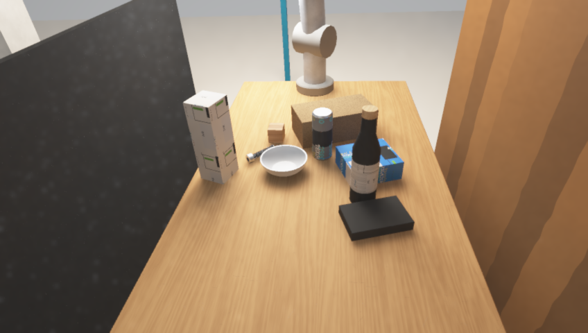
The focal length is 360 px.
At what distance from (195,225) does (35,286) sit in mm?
321

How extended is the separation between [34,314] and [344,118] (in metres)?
0.831

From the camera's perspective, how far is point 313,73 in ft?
4.225

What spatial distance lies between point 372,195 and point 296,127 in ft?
1.160

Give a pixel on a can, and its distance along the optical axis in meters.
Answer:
(322, 133), 0.920 meters

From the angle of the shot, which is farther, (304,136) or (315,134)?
(304,136)

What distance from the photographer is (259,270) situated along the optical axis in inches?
26.89

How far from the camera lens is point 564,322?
683 millimetres

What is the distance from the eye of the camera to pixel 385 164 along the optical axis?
33.82 inches

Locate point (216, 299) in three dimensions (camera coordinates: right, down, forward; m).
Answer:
(-0.136, 0.234, 0.635)

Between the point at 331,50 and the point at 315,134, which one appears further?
the point at 331,50

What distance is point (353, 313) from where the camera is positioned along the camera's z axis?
60.1cm

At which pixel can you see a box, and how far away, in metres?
(212, 135), 0.824 metres

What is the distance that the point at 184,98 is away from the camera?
4.598ft

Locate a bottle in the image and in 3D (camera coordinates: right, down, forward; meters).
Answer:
(365, 158), at (0.147, -0.016, 0.738)

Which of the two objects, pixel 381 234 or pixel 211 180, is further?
pixel 211 180

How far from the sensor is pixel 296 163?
0.957 meters

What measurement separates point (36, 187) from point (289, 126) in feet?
2.204

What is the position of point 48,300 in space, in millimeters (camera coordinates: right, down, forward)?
(-506, 276, 745)

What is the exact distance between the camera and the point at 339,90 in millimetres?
1344

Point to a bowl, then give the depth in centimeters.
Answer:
(283, 160), 97.2 centimeters
